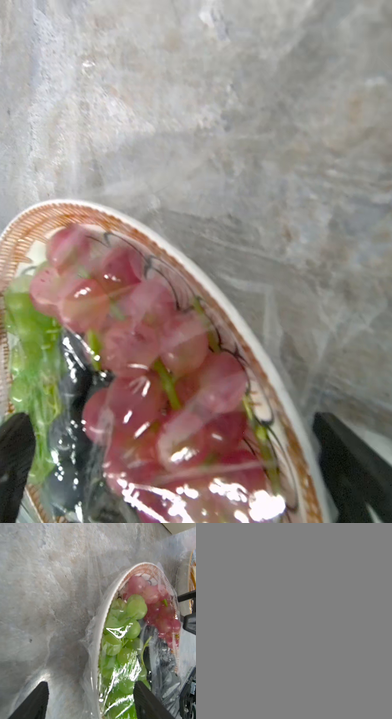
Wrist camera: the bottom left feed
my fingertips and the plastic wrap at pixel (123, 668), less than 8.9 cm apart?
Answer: yes
